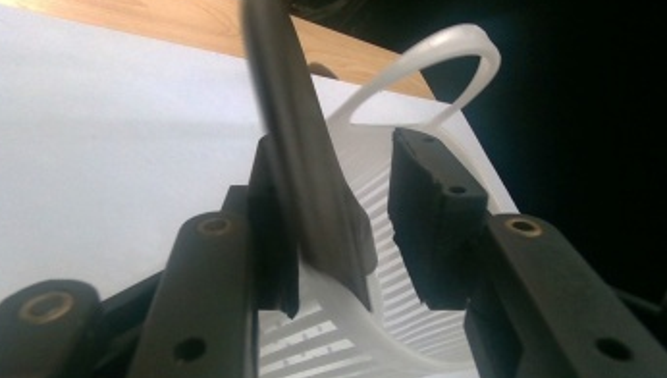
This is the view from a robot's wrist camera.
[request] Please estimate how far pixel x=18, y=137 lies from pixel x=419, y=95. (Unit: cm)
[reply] 48.4 cm
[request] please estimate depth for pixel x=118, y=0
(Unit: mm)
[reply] 267 mm
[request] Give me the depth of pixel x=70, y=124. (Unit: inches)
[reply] 7.1 in
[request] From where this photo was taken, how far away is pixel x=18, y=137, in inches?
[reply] 6.4 in
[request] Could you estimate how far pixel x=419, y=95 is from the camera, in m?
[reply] 0.570 m
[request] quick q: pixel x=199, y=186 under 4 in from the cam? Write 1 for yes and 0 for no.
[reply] 0
